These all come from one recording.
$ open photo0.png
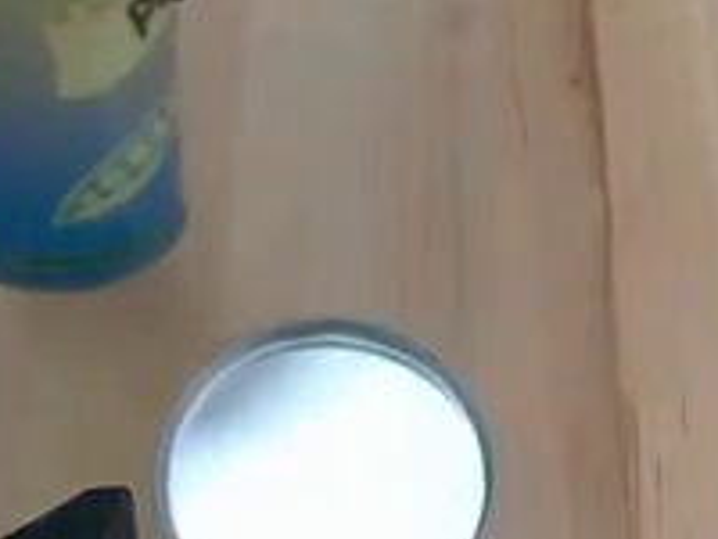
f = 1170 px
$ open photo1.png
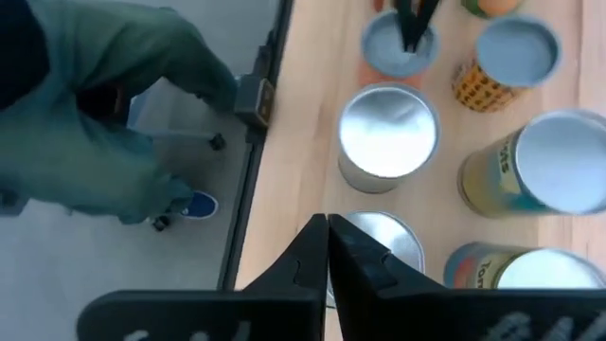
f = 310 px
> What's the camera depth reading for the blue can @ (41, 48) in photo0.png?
It's 0.267 m away.
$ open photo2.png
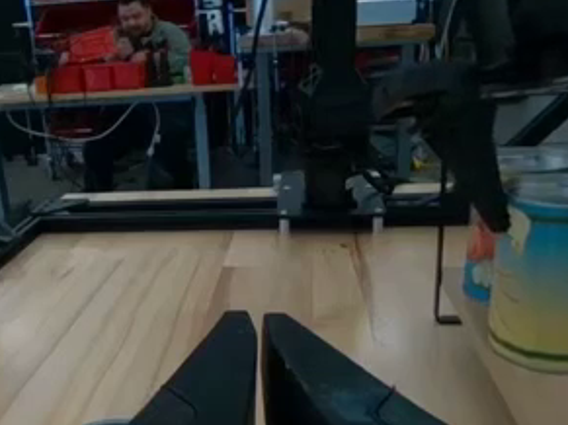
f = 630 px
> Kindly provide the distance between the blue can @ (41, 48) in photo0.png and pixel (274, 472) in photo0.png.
The distance is about 0.110 m.
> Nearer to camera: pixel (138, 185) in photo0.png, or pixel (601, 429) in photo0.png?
Looks like pixel (138, 185) in photo0.png.
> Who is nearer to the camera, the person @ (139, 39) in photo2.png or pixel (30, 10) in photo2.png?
The person @ (139, 39) in photo2.png, by the look of it.
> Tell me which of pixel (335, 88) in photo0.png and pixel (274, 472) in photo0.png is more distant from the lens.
I'd go with pixel (335, 88) in photo0.png.
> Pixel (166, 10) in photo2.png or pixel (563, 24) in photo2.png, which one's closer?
Closer: pixel (563, 24) in photo2.png
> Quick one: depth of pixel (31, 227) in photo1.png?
Approximately 1.251 m.
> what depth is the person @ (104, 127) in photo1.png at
Close to 0.594 m.
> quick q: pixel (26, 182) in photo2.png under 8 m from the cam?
yep
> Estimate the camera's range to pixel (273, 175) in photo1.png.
I'd say 0.357 m.
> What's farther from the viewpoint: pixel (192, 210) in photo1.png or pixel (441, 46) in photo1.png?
Pixel (192, 210) in photo1.png sits farther back.
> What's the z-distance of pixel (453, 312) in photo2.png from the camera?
Depth: 0.554 m.
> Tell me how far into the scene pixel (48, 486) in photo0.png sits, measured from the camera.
0.335 m, roughly.
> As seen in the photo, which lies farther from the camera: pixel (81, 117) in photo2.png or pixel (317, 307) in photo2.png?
Pixel (81, 117) in photo2.png lies farther out.
